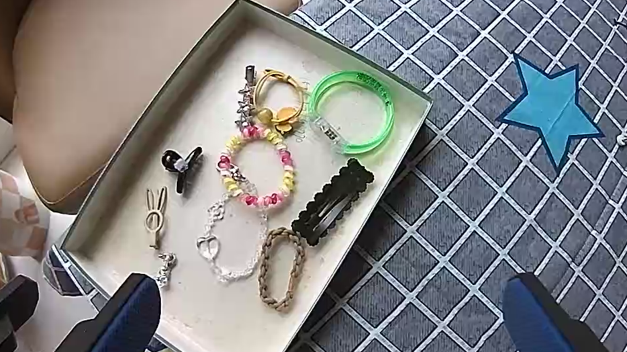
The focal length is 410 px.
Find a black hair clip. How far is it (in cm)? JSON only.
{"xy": [335, 198], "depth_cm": 34.8}
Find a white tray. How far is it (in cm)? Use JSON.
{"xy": [221, 327], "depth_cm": 31.9}
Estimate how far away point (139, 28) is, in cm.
53.7
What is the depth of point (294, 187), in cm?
35.2
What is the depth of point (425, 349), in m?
0.32
